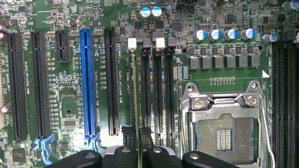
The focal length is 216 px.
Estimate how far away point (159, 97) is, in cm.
18.5
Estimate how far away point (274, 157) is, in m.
0.187
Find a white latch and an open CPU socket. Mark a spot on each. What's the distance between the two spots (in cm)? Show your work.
White latch: at (131, 42), depth ≈ 16.9 cm
Open CPU socket: at (224, 136), depth ≈ 18.6 cm
Difference across the image ≈ 11.3 cm
Depth difference = 18.6 - 16.9 = 1.7 cm
Total distance = √(difference across the image² + depth difference²) = √(11.3² + 1.7²) = 11.4 cm
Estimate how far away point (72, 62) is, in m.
0.186
